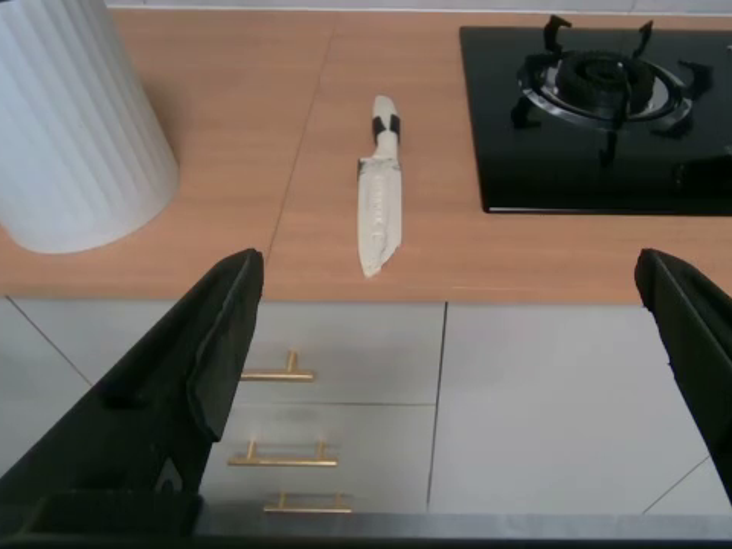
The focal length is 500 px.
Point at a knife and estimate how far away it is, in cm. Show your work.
Position in the image: (382, 192)
Edges: (359, 186), (401, 186)
Span in pixels = 401 − 359 = 42 px
True span ≈ 4.3 cm
Depth = focal length × true span ÷ span in pixels = 500 × 4.3 ÷ 42 = 51.2 cm
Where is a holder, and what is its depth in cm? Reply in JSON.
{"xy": [54, 124], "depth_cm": 35.9}
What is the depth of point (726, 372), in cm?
8.8
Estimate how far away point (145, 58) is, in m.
0.692
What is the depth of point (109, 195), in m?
0.418
